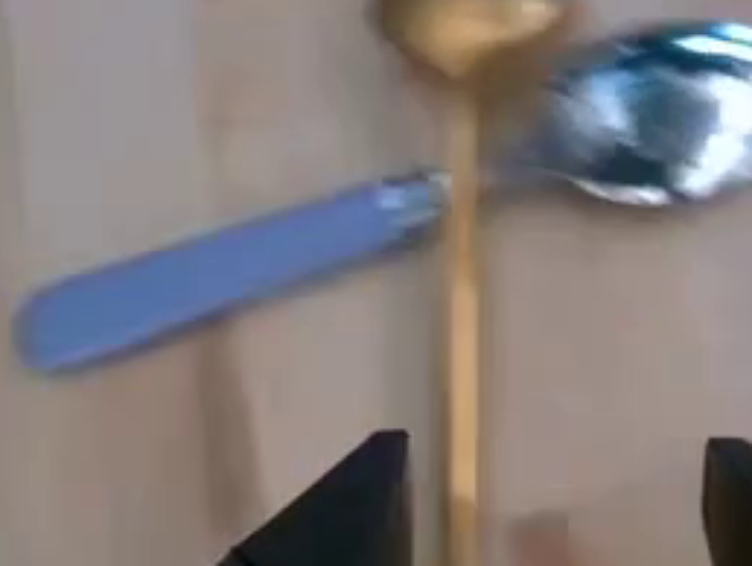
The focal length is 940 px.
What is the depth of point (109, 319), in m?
0.194
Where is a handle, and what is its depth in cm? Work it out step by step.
Position in the image: (115, 307)
Endpoints: (19, 340), (442, 199)
Apparent size = √((442 − 19)² + (340 − 199)²) = 446 px
Physical size ≈ 9.5 cm
Distance from the camera = focal length × physical size / apparent size = 940 × 9.5 / 446 = 20.0 cm
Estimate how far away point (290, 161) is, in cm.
19.8
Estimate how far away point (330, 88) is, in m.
0.200
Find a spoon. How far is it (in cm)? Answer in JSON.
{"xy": [666, 106], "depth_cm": 17.7}
